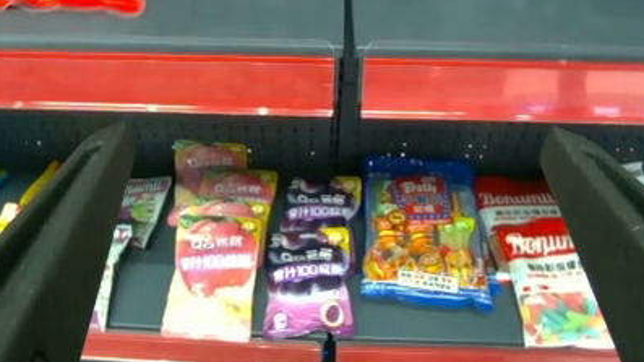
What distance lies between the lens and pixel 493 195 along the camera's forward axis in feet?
2.55

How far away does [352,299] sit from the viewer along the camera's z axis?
668mm

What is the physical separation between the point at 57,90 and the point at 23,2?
0.276ft

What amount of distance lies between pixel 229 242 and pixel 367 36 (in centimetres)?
39.6

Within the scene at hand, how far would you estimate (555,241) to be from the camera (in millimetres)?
694

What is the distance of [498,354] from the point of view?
2.102ft

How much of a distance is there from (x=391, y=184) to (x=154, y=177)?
0.36 metres

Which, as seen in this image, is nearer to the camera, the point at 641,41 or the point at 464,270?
the point at 641,41

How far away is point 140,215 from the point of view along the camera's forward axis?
737 millimetres

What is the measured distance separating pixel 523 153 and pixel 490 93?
497 millimetres

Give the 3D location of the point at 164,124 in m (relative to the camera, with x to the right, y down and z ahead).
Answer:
(-0.233, -0.084, 0.793)

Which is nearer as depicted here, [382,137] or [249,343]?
[249,343]

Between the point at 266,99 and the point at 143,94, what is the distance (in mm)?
84

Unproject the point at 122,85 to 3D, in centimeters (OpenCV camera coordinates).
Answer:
(-13.4, -6.5, 35.8)

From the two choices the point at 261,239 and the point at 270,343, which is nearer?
the point at 270,343

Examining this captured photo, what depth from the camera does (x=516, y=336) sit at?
25.63 inches

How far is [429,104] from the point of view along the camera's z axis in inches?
13.99

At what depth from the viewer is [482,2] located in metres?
0.40

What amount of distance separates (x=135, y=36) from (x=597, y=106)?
1.018 ft

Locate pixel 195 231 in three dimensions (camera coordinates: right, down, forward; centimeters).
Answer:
(-16.2, 6.5, 69.3)

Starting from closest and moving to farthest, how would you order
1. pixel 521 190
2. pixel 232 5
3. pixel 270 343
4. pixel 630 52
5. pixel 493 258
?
pixel 630 52, pixel 232 5, pixel 270 343, pixel 493 258, pixel 521 190

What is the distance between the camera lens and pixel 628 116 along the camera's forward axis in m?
0.36

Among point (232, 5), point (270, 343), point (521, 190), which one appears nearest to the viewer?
point (232, 5)
